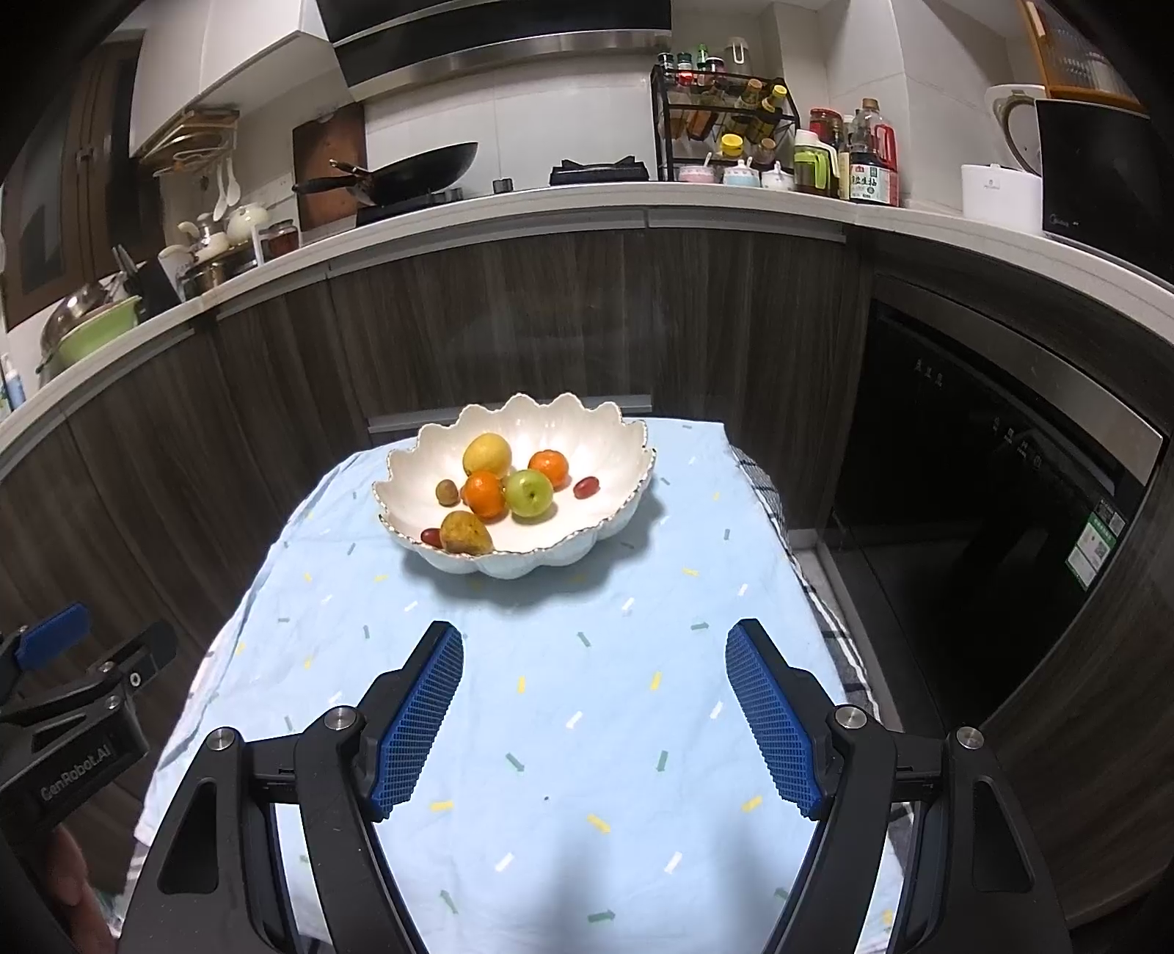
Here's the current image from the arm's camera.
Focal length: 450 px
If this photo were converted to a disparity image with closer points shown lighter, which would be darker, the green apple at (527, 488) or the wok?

the wok

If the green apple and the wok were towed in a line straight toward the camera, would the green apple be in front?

yes

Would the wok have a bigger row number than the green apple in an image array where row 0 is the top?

no

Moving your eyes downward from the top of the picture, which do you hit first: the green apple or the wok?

the wok

